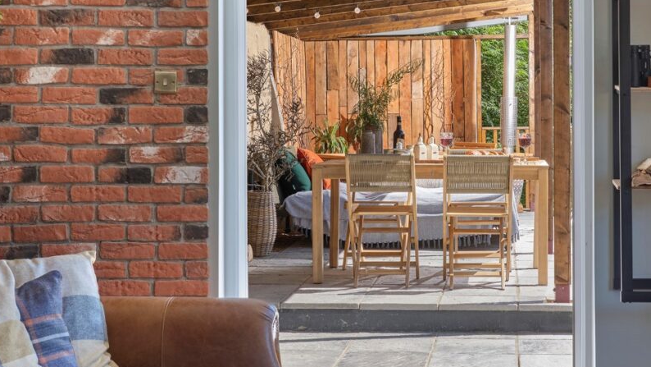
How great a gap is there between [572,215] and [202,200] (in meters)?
1.46

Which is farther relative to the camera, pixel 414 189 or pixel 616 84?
pixel 414 189

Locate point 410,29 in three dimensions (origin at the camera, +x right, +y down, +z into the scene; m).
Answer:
(1.11, -2.02, 12.80)

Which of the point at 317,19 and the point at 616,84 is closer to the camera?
the point at 616,84

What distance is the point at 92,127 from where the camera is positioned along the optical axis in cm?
386

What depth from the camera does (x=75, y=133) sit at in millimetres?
3870

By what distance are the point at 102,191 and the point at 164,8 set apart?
0.74m

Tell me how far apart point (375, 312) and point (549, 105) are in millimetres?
2282

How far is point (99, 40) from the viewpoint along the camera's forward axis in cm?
383

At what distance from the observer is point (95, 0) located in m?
3.82

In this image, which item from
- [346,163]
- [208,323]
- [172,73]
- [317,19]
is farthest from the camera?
[317,19]

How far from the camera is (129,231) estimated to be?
387cm

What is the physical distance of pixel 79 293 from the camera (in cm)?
321

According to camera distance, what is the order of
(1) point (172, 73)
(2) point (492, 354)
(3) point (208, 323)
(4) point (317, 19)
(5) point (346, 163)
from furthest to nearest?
1. (4) point (317, 19)
2. (5) point (346, 163)
3. (2) point (492, 354)
4. (1) point (172, 73)
5. (3) point (208, 323)

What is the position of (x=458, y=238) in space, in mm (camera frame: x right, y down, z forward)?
(1205, 498, 8842)

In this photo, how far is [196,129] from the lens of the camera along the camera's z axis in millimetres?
3816

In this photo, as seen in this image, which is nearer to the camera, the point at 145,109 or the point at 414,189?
the point at 145,109

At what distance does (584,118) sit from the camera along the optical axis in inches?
147

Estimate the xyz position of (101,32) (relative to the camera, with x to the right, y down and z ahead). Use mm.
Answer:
(-847, -577, 3829)

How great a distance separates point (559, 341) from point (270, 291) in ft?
7.33

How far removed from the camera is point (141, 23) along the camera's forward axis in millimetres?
3814

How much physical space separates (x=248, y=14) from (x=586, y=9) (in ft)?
22.3

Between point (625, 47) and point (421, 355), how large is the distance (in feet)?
8.15
